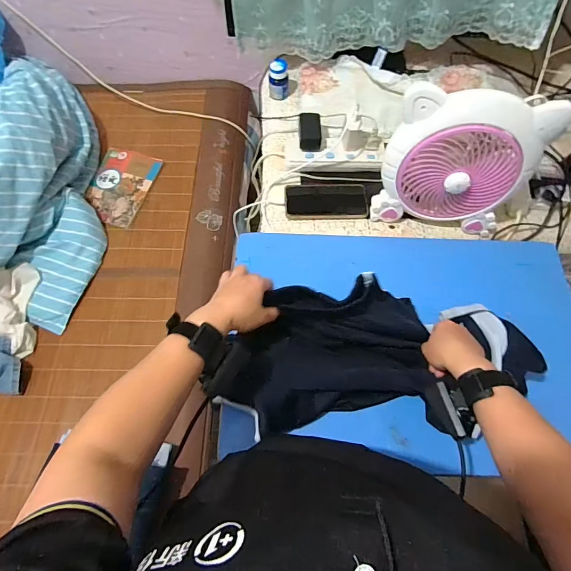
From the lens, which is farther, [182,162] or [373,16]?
[182,162]

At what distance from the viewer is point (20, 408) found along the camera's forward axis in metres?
0.842

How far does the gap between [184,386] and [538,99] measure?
607 mm

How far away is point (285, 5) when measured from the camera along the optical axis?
720 mm

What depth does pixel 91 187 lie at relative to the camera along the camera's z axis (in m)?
1.082

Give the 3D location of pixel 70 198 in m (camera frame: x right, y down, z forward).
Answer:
(-0.581, -0.235, 0.992)

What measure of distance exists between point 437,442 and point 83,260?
0.932 m

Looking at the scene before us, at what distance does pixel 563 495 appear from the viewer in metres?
0.300

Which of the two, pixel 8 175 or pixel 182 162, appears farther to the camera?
pixel 182 162

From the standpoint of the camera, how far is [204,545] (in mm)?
191

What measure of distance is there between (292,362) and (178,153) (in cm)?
87.9

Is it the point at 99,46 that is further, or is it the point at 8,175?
the point at 99,46

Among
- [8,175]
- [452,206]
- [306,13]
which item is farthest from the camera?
[8,175]

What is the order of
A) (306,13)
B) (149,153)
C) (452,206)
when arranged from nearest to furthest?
1. (452,206)
2. (306,13)
3. (149,153)

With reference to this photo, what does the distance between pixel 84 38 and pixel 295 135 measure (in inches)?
34.02

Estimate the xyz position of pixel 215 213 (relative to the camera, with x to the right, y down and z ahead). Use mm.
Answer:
(-206, -212, 1080)

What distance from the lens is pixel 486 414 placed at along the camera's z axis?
1.299 ft

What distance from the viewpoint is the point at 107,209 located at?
106.2cm

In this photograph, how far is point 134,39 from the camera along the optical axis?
3.853 ft

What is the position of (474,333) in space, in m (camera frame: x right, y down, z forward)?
(0.271, 0.069, 0.527)

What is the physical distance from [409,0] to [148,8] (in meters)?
0.795

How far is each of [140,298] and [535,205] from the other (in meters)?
0.935

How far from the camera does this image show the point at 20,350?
88.8 cm
